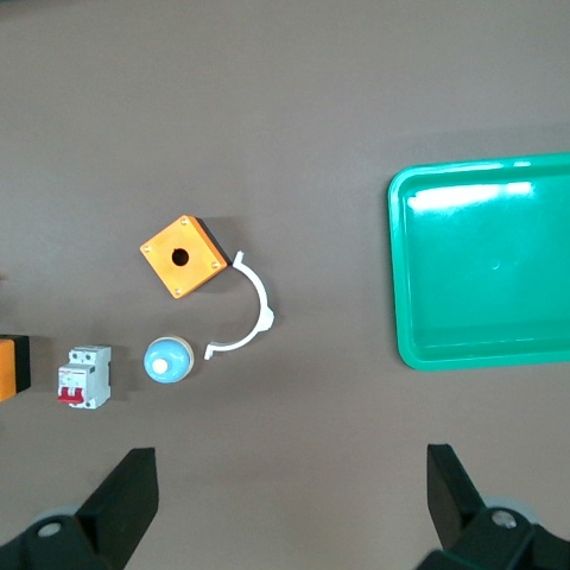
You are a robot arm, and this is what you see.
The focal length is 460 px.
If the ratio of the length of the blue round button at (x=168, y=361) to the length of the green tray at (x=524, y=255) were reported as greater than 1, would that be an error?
yes
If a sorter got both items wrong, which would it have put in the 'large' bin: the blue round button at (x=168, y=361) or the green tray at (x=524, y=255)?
the blue round button
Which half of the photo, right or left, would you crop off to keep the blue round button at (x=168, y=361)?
right
